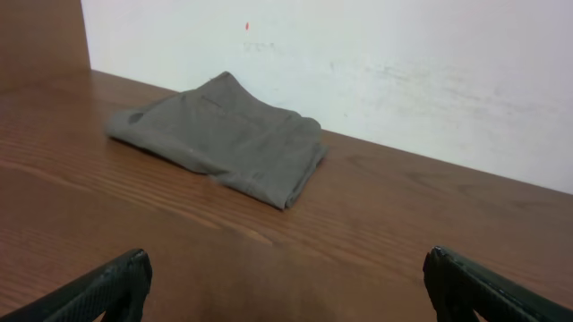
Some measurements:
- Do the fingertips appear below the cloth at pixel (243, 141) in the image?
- Yes.
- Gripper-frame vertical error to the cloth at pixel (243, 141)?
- You'd move 9.6cm down.
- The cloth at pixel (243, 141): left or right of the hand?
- Left!
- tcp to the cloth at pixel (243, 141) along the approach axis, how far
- That'd be 34.2cm.
